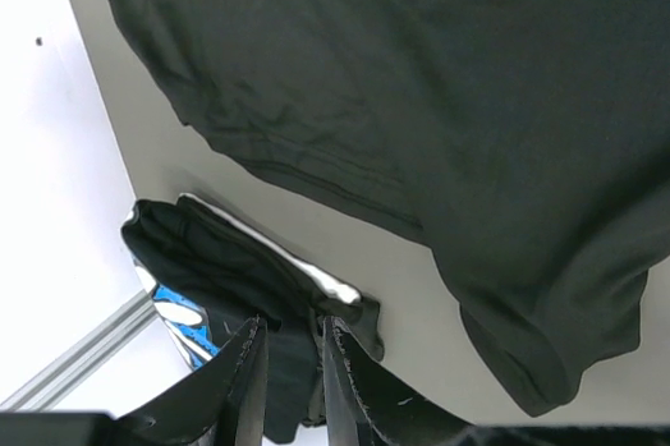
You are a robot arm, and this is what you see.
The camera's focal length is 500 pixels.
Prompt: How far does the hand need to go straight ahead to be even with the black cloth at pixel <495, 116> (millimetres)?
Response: Approximately 118 millimetres.

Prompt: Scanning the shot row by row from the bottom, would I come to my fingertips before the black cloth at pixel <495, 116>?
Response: Yes.

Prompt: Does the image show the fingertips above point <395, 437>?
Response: Yes.

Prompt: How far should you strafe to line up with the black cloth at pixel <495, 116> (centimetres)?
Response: 9.2 centimetres right.

